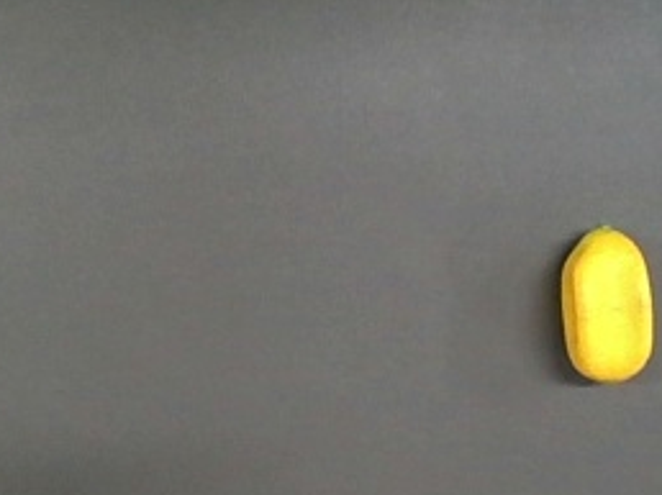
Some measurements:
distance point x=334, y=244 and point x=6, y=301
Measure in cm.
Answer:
19.5 cm
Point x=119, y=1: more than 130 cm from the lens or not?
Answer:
No
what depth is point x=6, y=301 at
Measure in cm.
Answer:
57.4 cm
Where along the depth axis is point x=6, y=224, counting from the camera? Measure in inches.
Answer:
22.5 in
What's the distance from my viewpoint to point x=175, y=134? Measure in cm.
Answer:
57.3 cm
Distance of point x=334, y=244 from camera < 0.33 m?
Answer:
No
